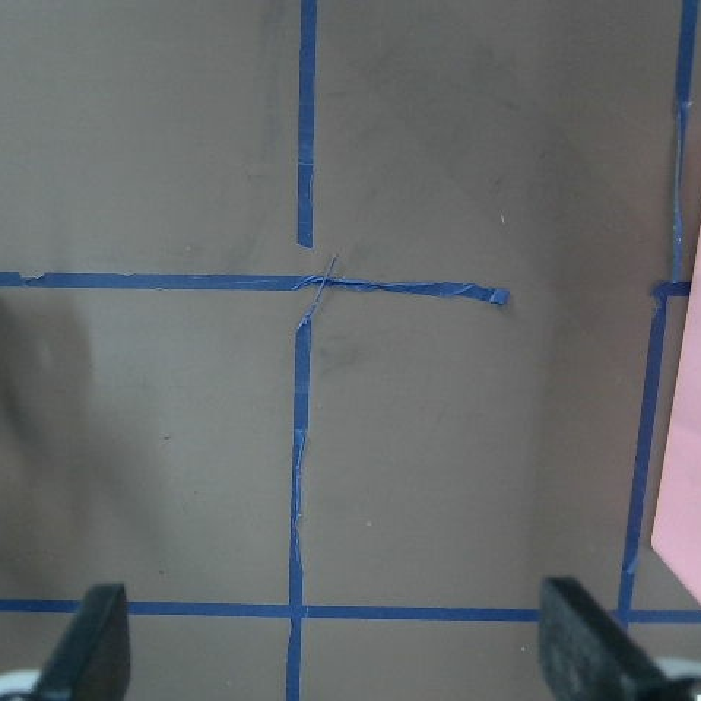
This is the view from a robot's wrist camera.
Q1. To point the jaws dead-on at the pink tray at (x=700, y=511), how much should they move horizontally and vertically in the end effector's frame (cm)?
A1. Right 24.4 cm / down 6.6 cm.

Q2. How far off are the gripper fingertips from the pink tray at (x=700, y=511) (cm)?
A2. 35.6 cm.

